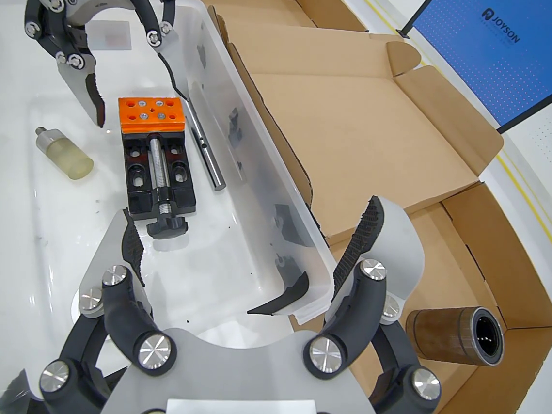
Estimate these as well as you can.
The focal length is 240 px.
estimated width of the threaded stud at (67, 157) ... 2.4 cm
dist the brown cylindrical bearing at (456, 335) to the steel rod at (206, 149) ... 30.3 cm
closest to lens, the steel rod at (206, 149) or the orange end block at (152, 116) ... The orange end block
